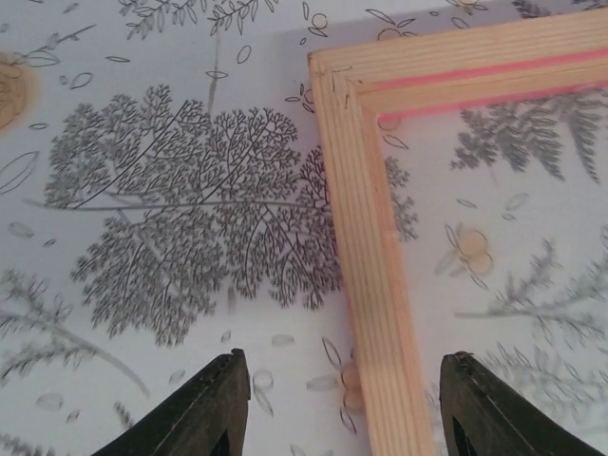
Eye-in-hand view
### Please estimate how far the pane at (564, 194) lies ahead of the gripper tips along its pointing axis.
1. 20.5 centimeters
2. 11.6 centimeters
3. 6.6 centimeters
3

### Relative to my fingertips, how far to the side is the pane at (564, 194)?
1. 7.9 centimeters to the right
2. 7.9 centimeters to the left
1

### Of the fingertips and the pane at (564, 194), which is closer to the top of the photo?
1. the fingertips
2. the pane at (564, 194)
2

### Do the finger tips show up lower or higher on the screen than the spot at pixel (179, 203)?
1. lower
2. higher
1

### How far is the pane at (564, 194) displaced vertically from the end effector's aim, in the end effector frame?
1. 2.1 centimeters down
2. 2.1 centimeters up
2

